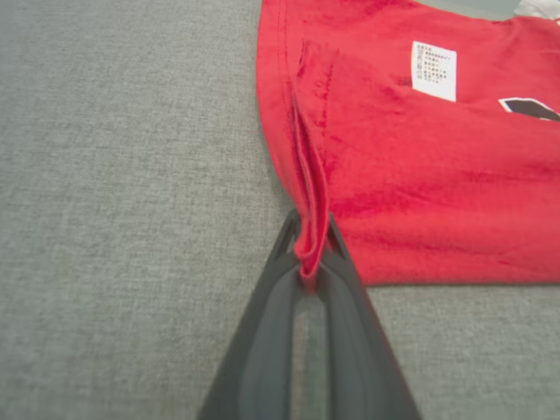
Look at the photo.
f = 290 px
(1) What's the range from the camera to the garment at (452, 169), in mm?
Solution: Maybe 117 millimetres.
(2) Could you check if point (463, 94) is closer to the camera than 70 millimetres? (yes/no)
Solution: no
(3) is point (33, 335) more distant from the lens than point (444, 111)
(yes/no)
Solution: no
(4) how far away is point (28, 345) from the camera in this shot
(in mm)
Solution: It's about 87 millimetres away.
